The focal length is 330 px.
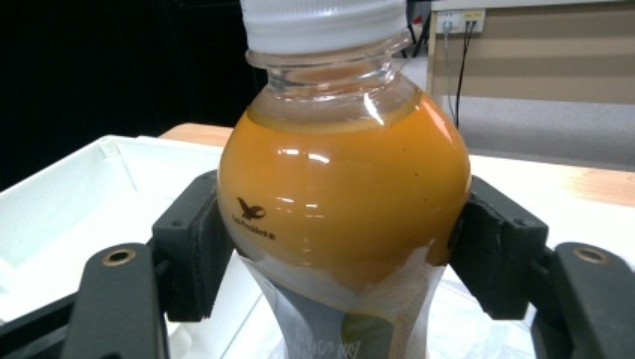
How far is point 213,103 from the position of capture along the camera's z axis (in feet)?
5.141

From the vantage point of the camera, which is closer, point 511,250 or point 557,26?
point 511,250

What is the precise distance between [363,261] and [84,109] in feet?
4.667

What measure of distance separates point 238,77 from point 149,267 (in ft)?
4.894

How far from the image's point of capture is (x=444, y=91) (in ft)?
4.727

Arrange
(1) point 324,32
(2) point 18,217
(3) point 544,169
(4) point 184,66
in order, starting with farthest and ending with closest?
(4) point 184,66, (3) point 544,169, (2) point 18,217, (1) point 324,32

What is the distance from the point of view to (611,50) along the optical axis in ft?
3.716

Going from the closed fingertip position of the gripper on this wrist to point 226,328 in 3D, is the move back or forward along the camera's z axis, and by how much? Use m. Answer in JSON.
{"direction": "forward", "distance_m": 0.152}

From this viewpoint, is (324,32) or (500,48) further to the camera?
(500,48)

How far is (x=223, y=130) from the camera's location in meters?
0.620

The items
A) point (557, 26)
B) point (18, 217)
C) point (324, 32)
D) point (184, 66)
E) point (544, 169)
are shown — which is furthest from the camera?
point (184, 66)

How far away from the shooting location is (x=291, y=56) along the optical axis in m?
0.064

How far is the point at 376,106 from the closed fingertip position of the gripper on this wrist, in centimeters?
5.0

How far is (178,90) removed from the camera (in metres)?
1.508

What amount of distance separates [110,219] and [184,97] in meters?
1.256

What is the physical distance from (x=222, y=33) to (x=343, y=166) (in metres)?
1.480

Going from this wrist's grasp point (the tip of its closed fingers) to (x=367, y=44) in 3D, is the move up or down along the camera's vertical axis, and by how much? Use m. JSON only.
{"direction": "up", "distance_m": 0.033}

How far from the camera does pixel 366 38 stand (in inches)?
2.44

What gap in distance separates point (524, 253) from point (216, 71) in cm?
155.9

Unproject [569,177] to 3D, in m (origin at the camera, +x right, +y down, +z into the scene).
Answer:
(0.307, -0.002, 0.392)

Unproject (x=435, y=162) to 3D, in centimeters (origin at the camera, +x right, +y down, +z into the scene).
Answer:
(2.4, -0.3, 6.6)

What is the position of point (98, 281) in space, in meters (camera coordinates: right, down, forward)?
(-0.040, 0.019, 0.058)

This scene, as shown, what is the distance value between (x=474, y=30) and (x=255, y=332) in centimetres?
138.8

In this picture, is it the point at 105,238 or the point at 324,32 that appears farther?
the point at 105,238

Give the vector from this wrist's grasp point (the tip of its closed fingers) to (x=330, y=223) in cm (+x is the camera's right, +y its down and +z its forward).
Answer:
(-0.6, 0.2, -5.1)

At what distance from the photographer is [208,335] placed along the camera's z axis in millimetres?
261

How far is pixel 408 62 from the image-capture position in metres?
3.016
